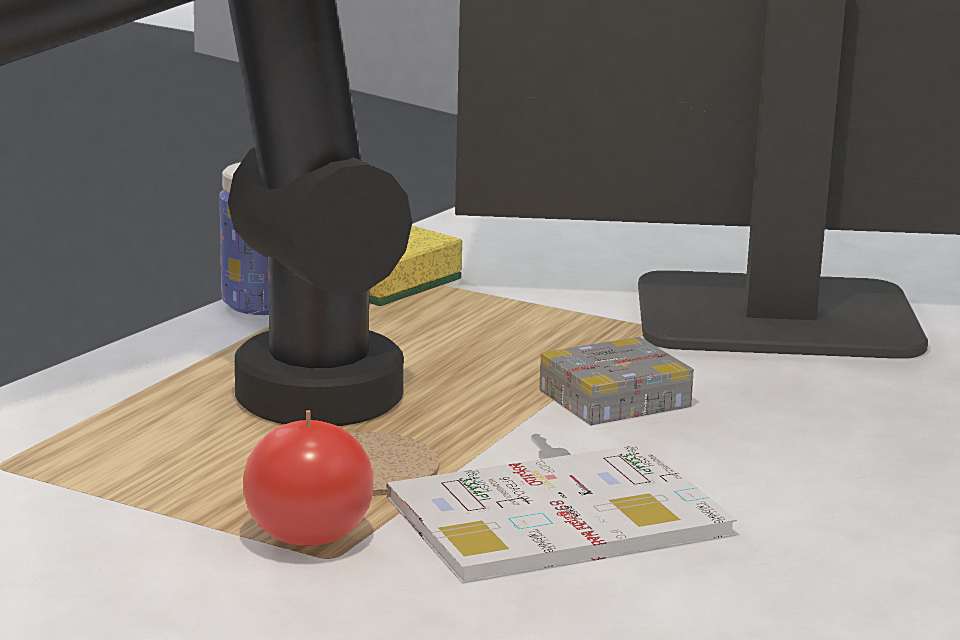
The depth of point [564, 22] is 146 cm.
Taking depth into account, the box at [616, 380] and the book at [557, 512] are 18 cm apart.
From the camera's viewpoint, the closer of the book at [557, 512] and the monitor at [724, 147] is the book.
